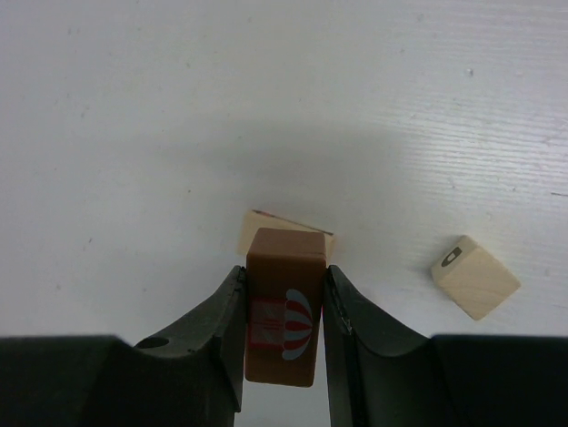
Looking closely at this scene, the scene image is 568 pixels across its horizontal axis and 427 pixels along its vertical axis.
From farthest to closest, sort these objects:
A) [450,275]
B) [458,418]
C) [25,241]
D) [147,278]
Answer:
[25,241], [147,278], [450,275], [458,418]

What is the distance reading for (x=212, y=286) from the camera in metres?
0.256

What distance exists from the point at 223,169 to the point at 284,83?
6.9 centimetres

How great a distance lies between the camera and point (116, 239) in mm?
275

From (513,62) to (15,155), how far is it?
1.179 feet

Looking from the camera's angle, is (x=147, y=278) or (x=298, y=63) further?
(x=147, y=278)

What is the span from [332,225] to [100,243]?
183mm

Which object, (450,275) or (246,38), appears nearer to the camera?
(450,275)

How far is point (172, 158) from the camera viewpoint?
9.93 inches

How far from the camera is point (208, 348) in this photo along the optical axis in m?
0.070

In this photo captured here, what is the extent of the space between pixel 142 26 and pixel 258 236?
190 millimetres

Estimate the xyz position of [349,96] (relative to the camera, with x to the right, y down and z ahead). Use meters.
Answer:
(0.039, -0.069, 0.213)

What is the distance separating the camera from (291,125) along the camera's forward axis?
0.225 meters

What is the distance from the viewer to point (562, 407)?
3.0cm

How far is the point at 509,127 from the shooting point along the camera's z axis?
0.626ft

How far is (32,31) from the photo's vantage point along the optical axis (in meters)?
0.272

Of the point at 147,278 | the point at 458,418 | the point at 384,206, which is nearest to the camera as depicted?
the point at 458,418

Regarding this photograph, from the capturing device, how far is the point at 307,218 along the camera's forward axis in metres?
0.230

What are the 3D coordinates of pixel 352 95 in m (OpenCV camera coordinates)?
(0.041, -0.070, 0.212)

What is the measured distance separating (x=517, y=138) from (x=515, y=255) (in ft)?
0.212

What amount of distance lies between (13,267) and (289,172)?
26.4cm

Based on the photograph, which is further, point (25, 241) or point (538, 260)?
point (25, 241)

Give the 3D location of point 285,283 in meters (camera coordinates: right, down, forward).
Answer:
(0.001, 0.025, 0.129)
